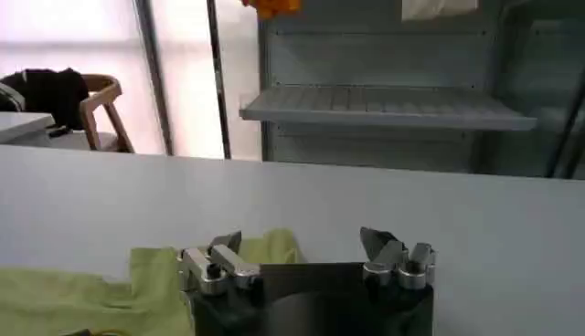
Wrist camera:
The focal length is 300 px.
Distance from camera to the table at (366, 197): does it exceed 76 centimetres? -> no
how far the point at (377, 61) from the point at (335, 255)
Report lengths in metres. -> Somewhere around 1.12 metres.
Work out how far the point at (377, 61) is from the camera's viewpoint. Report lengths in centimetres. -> Maybe 122 centimetres.
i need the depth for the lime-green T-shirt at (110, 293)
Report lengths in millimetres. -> Roughly 245 millimetres.
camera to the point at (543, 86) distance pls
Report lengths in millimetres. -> It's about 928 millimetres away.
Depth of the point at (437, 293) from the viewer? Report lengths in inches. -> 9 inches, roughly.
